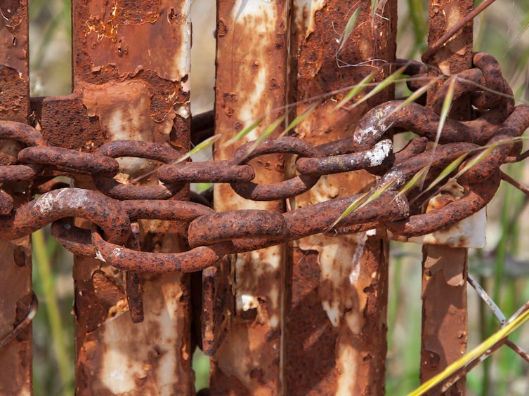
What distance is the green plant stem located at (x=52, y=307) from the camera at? 0.517 m
